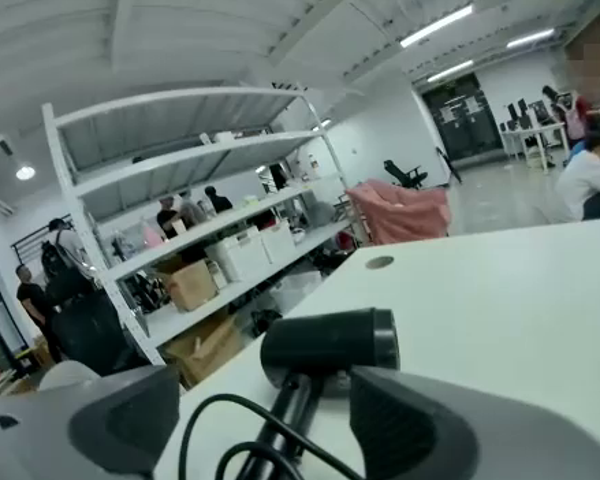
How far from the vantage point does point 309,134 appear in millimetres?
1715

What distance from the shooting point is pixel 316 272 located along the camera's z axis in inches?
59.33

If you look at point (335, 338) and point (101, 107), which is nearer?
point (335, 338)

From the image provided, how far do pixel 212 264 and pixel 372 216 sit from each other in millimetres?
1222

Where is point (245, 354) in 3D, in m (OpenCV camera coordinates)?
(-0.072, 0.160, 0.250)

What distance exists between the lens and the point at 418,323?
0.656ft

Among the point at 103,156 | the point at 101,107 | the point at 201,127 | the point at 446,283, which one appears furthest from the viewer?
the point at 201,127

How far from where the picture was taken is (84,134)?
70.6 cm

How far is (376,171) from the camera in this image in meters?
5.188

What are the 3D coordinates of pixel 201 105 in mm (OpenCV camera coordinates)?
(-637, -965, 1220)

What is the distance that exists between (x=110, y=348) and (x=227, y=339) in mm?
716

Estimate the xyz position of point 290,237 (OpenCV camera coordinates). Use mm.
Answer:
(-61, -19, 1356)

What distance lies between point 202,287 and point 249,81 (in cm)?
242.9

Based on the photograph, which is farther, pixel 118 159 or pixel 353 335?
pixel 118 159

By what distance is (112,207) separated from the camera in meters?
0.959

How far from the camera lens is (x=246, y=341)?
4.090ft

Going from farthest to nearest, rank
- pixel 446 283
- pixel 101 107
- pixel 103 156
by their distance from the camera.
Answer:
pixel 103 156 > pixel 101 107 > pixel 446 283

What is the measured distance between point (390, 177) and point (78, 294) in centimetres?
585.9

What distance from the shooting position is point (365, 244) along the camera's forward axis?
6.668 feet

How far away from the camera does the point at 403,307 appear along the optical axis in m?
0.237

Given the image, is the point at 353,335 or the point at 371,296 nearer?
the point at 353,335

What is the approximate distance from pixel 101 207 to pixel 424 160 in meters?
5.603

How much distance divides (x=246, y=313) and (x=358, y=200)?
4.160ft
